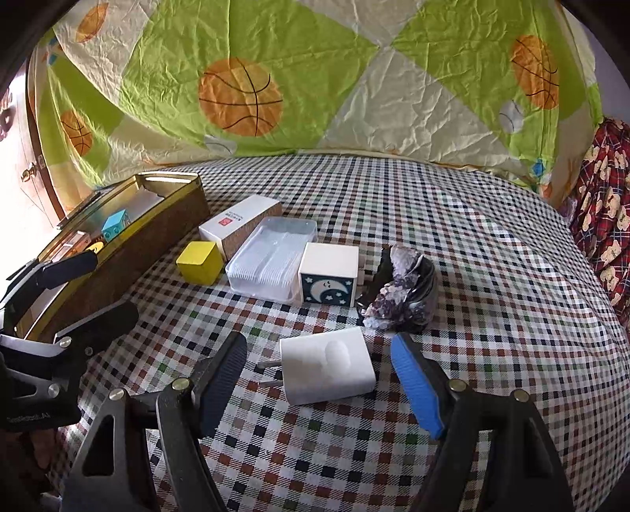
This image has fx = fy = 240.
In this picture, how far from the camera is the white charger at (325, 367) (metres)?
approx. 0.117 m
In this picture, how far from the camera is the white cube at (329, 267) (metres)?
approx. 0.157 m
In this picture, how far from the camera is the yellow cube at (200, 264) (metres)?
approx. 0.173 m
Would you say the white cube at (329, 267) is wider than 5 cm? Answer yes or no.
no
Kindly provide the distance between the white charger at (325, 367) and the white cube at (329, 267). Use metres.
approx. 0.065 m
